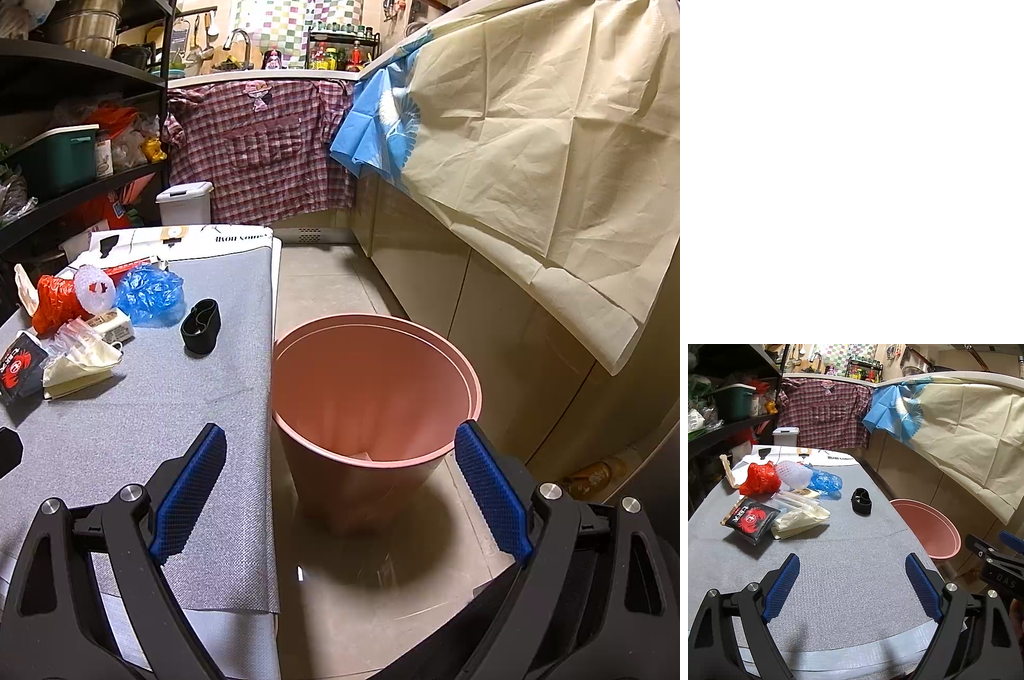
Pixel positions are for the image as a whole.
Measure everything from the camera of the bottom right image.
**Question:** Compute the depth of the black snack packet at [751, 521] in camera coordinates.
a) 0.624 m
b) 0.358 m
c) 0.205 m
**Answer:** c) 0.205 m

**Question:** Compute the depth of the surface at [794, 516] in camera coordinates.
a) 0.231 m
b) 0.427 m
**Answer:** a) 0.231 m

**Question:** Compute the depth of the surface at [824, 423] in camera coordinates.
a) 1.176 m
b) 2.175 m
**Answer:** a) 1.176 m

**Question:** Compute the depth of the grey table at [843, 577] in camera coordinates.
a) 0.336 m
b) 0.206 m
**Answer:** b) 0.206 m

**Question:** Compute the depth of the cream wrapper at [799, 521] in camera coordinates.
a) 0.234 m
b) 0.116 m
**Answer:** a) 0.234 m

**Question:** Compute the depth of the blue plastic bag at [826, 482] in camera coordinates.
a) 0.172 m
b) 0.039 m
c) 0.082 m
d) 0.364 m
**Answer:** d) 0.364 m

